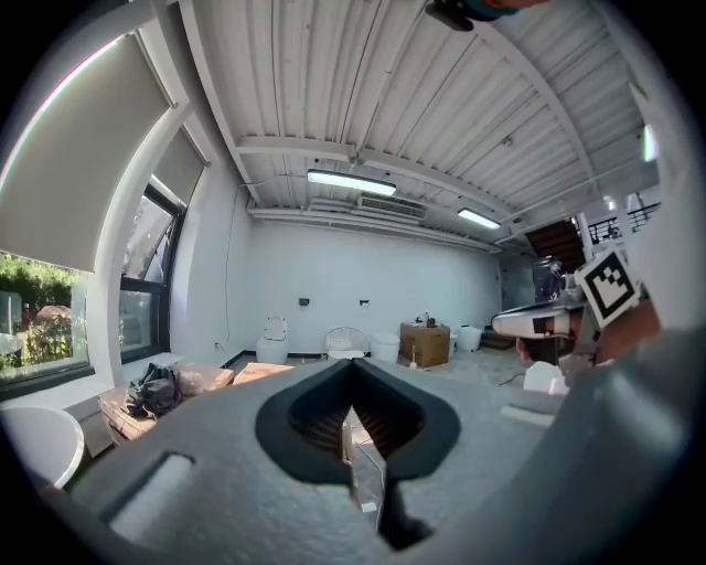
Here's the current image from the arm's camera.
In terms of depth, which comes first from the camera: the point at (498, 278) or the point at (266, 147)?

point at (266, 147)

Which one is less deep in the scene, the point at (499, 301) or the point at (361, 278)?

point at (361, 278)

Say how much deeper the point at (455, 256) sits than the point at (271, 190). Use feet. A rough figure will do. Leave out the unit.

5

camera to the point at (317, 160) distance pls
Use feet. A rough figure will do. Leave out the unit.

7

Please compute the straight-line distance between the point at (361, 278) and the point at (499, 301). Use feet. A rough figure will do. Leave out the unit.

15

Distance between the point at (455, 256) and the point at (266, 147) please
Use feet. A rough figure will do. Leave out the unit.

15

